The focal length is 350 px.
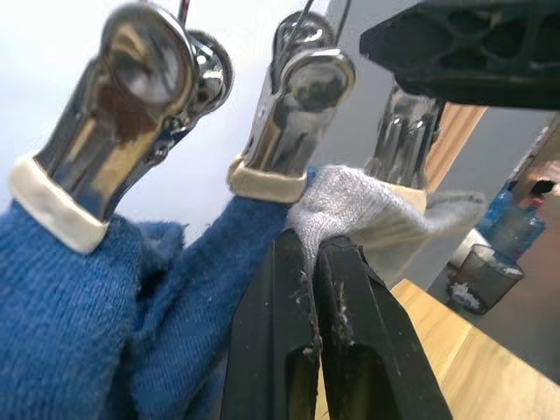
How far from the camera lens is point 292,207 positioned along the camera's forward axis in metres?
0.09

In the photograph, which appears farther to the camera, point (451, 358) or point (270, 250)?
point (451, 358)

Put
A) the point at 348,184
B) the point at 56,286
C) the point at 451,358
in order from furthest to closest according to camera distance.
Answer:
1. the point at 451,358
2. the point at 348,184
3. the point at 56,286

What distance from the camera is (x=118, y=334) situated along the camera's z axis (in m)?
0.07

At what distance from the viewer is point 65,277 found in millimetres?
62

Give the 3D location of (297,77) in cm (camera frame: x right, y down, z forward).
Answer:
(0.4, -2.9, 7.7)

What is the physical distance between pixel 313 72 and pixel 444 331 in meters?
0.41

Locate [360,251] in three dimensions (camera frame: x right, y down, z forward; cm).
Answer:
(1.8, 0.9, 7.8)

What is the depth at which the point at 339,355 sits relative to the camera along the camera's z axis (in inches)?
2.39

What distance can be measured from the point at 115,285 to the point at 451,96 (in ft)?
0.28

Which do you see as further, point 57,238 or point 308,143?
point 308,143

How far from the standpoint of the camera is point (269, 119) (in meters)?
0.08

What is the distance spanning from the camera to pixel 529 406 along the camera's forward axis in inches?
13.49

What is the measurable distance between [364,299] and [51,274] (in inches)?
2.23

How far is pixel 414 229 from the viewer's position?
3.96 inches

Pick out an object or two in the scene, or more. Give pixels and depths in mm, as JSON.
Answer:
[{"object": "grey sock", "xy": [350, 205], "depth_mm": 84}, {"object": "clip", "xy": [297, 106], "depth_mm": 82}]

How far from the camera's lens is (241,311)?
6.7cm
